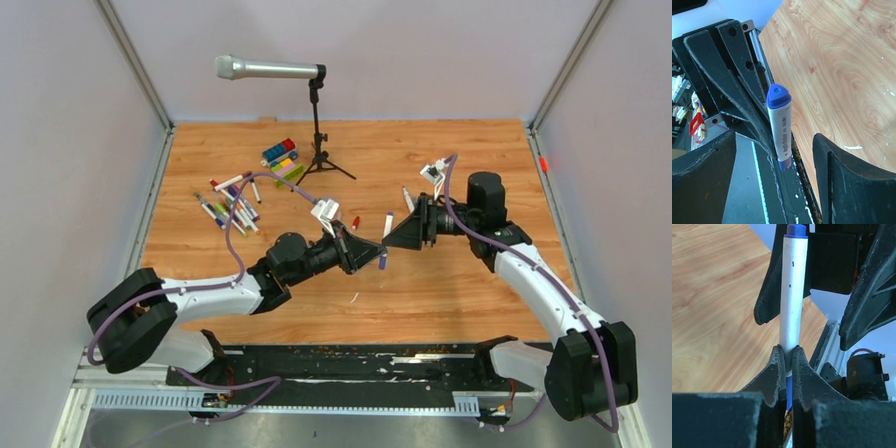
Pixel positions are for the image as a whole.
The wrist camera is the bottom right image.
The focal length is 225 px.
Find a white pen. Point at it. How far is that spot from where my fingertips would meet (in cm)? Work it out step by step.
Where the fingertips would meet: at (790, 352), depth ≈ 14.9 cm
White pen: at (794, 292), depth ≈ 12.2 cm
Forward = object depth − fingertip depth = 12.2 − 14.9 = -2.7 cm
Right of the fingertips ≈ 0.2 cm
Down from the fingertips ≈ -3.5 cm
Total distance = √(forward² + right² + down²) = √((-2.7)² + 0.2² + (-3.5)²) = 4.4 cm
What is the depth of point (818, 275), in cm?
19.5
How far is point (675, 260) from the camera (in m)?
0.381
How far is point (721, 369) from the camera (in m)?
0.343
